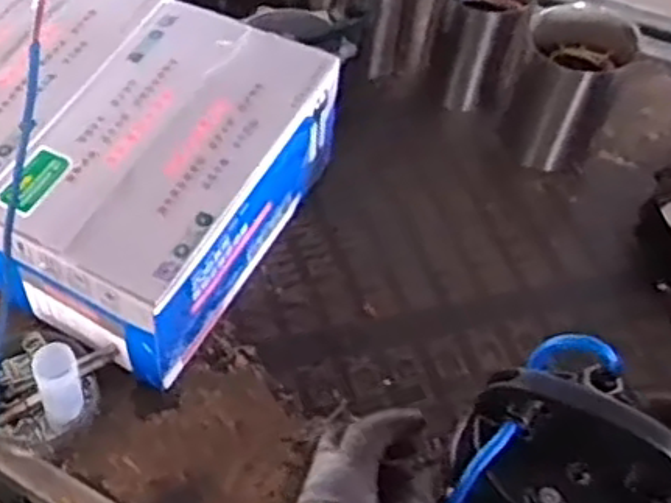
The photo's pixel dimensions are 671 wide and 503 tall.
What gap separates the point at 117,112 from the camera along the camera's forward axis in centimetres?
97.9

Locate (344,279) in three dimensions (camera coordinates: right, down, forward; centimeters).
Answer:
(0.6, 3.5, 111.2)

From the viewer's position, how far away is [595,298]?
113.5 centimetres

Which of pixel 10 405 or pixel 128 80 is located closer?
pixel 10 405

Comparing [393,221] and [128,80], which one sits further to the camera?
[393,221]

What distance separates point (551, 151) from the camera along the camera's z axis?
48.40 inches

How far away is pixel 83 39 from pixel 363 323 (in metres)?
0.486

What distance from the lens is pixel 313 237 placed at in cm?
115.2

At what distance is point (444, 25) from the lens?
125.2 cm

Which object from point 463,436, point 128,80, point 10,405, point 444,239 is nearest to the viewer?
point 463,436

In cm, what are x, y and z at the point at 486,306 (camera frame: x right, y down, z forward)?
(17.0, 6.6, 112.6)

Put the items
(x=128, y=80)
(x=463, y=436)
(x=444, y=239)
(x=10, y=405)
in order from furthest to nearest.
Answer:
(x=444, y=239), (x=128, y=80), (x=10, y=405), (x=463, y=436)

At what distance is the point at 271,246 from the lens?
3.665 feet

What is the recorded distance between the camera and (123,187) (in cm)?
91.8

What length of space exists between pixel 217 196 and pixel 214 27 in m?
0.257

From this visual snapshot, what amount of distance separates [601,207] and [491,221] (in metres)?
0.125

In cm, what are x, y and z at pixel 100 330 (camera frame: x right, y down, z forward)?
(-25.3, 8.6, 92.4)

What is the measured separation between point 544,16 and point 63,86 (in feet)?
1.993

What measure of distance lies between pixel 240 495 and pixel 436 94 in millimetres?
649

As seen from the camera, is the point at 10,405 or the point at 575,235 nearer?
the point at 10,405

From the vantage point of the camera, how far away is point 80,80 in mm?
1017

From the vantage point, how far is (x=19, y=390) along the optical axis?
0.930 metres

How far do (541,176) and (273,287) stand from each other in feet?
1.301
